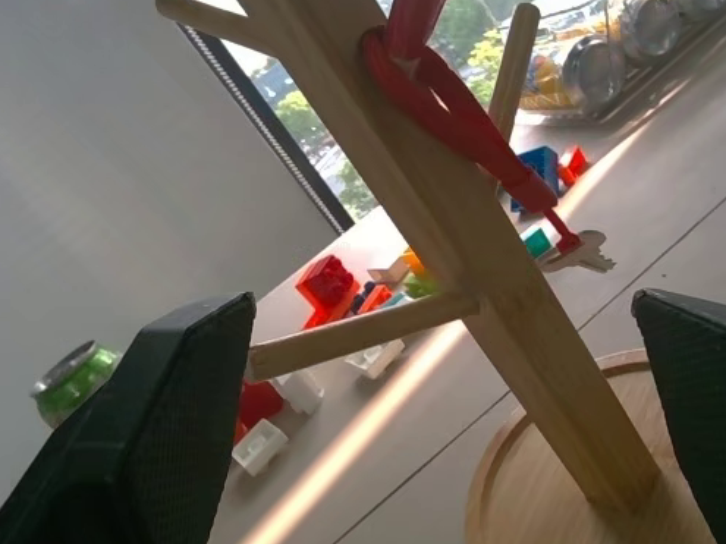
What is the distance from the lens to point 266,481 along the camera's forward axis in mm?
390

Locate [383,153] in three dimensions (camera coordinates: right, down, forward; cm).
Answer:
(0.5, -3.1, 15.1)

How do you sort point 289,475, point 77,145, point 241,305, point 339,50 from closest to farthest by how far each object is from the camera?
point 241,305, point 339,50, point 289,475, point 77,145

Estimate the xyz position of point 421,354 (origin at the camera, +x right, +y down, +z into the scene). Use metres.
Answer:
(0.041, 0.058, 0.407)

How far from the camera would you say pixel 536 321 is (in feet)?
0.57

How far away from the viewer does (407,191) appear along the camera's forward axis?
0.15m

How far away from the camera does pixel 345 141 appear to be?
0.16m

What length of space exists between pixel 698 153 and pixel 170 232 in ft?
2.08

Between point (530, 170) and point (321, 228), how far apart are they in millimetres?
712

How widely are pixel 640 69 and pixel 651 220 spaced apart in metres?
0.23

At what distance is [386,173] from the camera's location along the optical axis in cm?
15.6

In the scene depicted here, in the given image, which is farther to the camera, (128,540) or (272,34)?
(272,34)

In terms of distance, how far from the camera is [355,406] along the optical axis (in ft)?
1.32

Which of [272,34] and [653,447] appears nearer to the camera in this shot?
[272,34]

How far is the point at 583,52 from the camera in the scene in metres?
0.50

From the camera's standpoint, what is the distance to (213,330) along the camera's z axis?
84 millimetres

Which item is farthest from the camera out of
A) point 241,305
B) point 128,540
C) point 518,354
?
point 518,354

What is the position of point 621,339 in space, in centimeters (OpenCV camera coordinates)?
(13.4, 3.5, 29.4)

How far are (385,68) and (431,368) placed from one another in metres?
0.27

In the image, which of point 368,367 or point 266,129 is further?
point 266,129

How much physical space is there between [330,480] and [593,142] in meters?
0.36

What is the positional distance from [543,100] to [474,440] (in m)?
0.38

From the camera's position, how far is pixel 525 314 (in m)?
0.17
